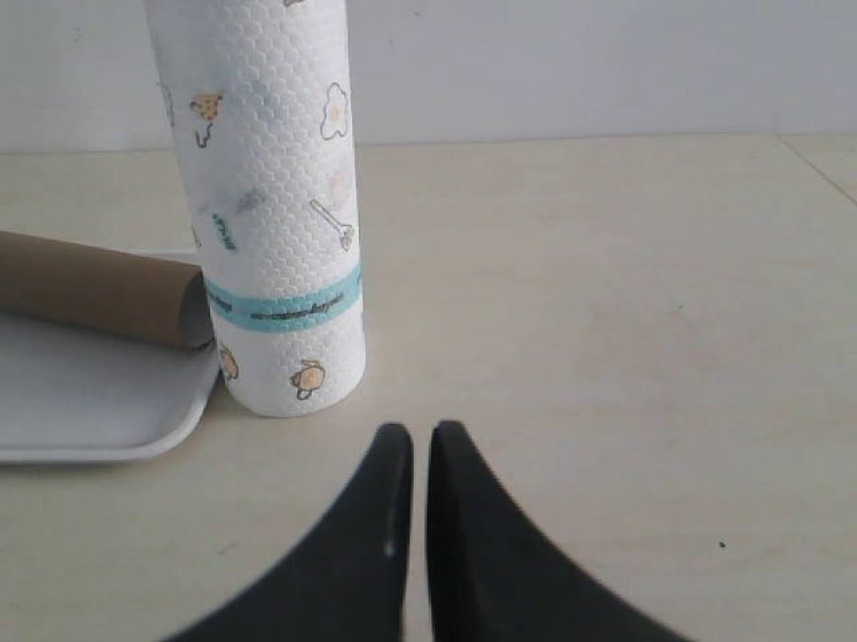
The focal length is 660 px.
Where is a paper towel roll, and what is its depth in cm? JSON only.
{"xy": [255, 70], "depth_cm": 26.4}
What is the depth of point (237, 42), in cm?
25.6
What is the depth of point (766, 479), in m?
0.329
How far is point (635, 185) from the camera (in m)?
0.603
